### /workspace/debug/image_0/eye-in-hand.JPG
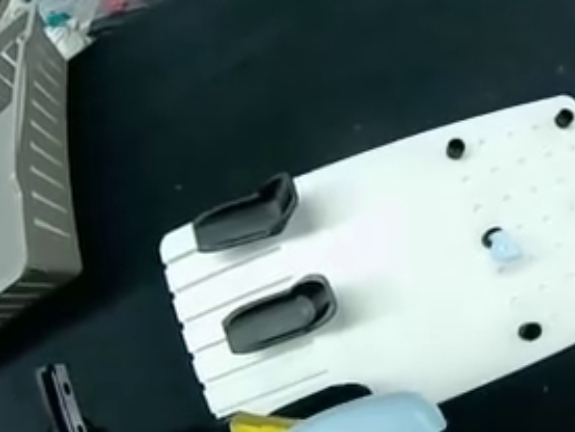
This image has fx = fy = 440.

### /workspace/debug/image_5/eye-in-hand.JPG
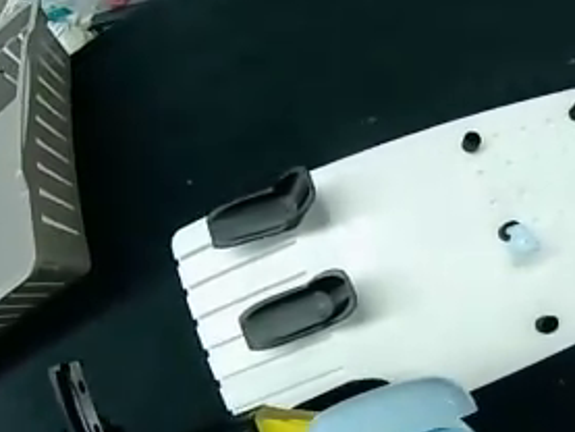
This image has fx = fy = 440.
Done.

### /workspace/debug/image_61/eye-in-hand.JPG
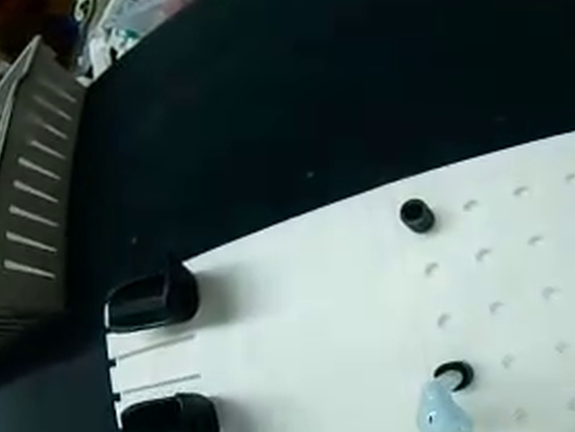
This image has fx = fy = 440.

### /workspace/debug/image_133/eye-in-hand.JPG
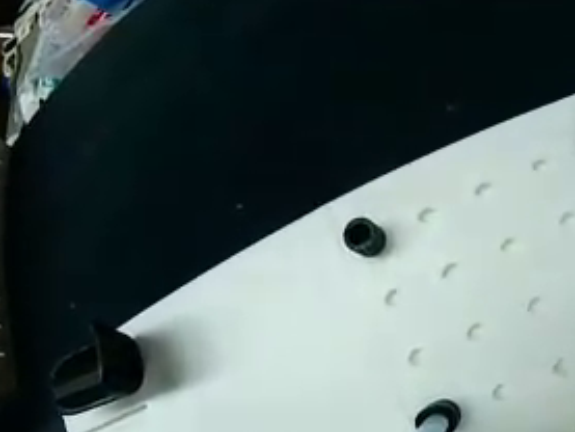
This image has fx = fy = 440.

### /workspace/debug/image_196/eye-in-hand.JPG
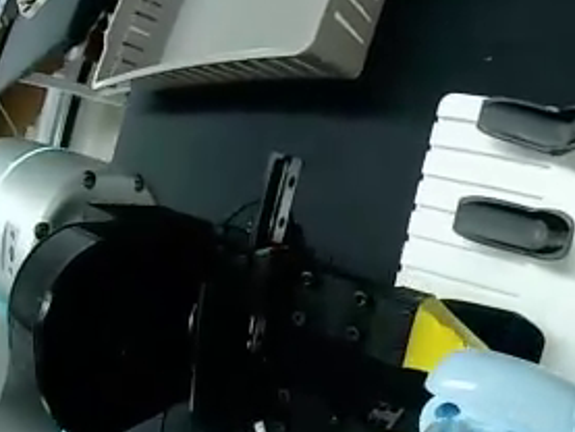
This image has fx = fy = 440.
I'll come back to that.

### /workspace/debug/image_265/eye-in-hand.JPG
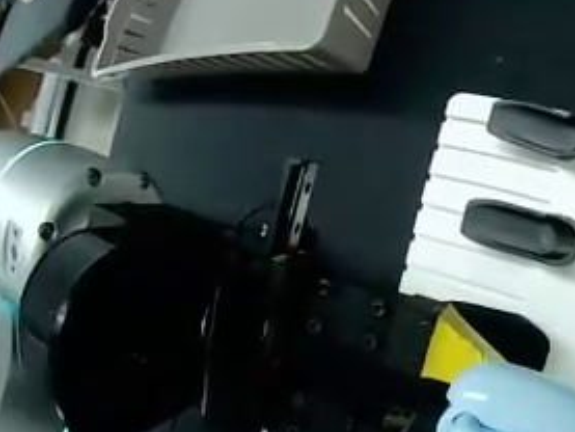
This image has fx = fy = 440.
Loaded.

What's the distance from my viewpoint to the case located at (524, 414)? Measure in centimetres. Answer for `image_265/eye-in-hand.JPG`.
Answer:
9.2
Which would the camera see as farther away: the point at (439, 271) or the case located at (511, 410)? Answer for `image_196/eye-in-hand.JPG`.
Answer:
point at (439, 271)
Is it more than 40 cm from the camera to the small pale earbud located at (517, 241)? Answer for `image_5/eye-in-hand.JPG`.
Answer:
No
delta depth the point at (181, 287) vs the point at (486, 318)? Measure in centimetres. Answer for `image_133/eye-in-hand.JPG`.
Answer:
7.3
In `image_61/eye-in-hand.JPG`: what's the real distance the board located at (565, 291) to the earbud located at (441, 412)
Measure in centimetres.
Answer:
6.4
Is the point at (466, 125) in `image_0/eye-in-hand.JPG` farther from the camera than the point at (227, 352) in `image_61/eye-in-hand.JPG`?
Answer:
Yes
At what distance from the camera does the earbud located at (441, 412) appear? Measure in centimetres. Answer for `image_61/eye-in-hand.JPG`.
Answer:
11.0
